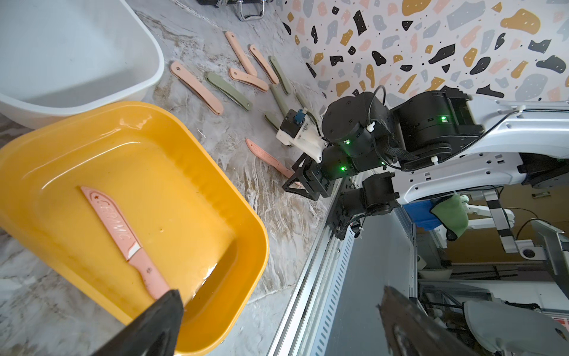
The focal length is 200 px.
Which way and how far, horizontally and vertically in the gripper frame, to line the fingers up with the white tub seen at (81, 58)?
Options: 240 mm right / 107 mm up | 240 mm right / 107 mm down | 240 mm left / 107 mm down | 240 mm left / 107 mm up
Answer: 240 mm left / 107 mm up
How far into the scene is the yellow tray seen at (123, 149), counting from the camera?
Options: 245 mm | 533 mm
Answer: 245 mm
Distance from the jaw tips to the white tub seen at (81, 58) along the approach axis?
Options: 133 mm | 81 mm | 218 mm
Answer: 218 mm
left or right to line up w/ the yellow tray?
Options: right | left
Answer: left
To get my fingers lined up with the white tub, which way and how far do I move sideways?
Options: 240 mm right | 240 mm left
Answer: 240 mm left
